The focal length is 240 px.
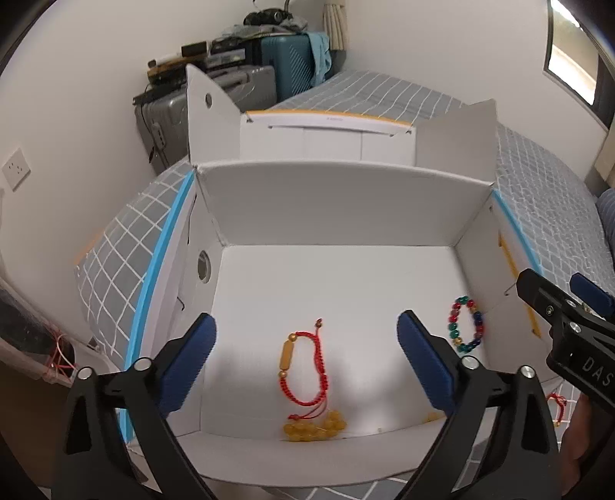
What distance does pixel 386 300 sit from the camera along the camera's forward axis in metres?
0.252

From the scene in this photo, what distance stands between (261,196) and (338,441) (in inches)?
9.64

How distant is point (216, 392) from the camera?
0.188 meters

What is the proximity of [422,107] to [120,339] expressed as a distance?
1.064 m

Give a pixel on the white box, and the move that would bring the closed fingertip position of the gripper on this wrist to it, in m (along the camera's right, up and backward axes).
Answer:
(338, 200), offset (0.034, 0.088, -0.104)

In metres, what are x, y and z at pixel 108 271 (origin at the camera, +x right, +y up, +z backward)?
(-0.292, -0.027, -0.260)

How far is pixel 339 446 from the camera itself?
14.6cm

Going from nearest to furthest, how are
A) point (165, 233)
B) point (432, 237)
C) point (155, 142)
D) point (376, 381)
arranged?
1. point (165, 233)
2. point (376, 381)
3. point (432, 237)
4. point (155, 142)

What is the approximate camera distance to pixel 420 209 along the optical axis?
243 millimetres

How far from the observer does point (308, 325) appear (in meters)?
0.234

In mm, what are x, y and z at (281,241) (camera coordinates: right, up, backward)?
(-30, 14, -285)

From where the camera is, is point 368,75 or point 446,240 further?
point 368,75

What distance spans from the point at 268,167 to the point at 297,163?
1.02 inches

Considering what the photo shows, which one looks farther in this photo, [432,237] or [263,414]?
[432,237]

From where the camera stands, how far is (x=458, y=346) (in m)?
0.212

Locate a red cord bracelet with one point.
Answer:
(288,355)

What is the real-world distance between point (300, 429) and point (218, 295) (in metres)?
0.165

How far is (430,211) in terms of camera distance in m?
0.246

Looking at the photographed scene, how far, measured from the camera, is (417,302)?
0.822 ft
